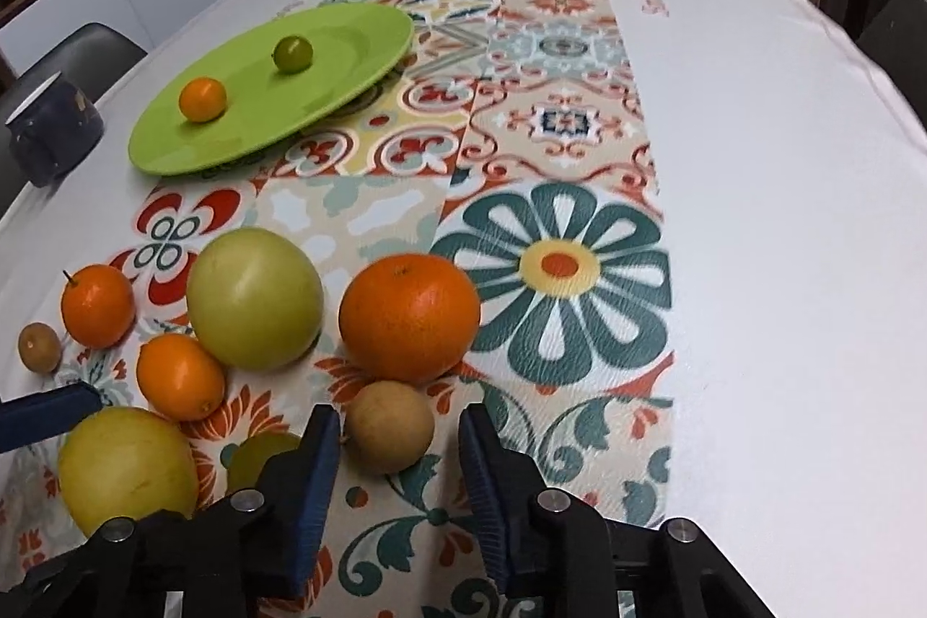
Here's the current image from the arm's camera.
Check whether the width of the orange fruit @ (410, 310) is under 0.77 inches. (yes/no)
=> No.
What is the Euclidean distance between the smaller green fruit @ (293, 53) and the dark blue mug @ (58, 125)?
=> ~9.6 inches.
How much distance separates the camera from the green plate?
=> ~11.1 inches.
